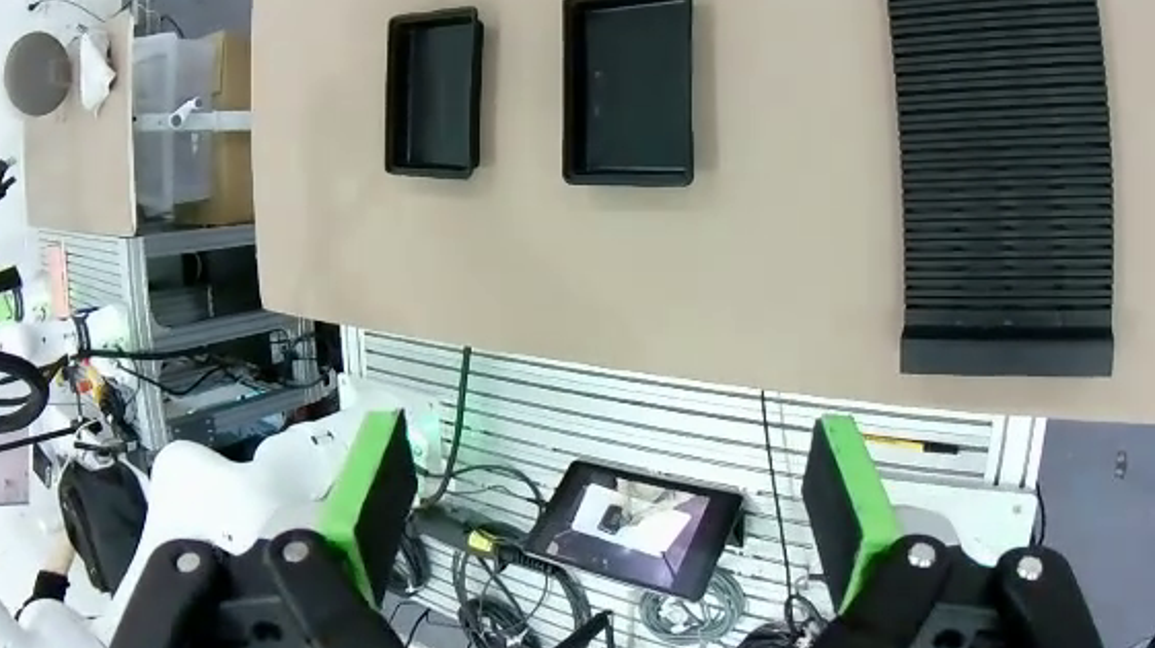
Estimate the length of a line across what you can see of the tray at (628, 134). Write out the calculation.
True span ≈ 12.5 cm
Opposite edges: (565, 84), (690, 84)
Span in pixels = 690 - 565 = 125 px
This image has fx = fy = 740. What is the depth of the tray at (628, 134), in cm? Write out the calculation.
Depth = focal length * true span / span in pixels = 740 * 12.5 / 125 = 74.0 cm
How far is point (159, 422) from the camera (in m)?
1.74
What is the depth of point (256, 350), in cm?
223.0
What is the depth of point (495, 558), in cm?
100.6
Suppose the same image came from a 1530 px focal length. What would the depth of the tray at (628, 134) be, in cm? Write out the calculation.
Depth = focal length * true span / span in pixels = 1530 * 12.5 / 125 = 153.0 cm
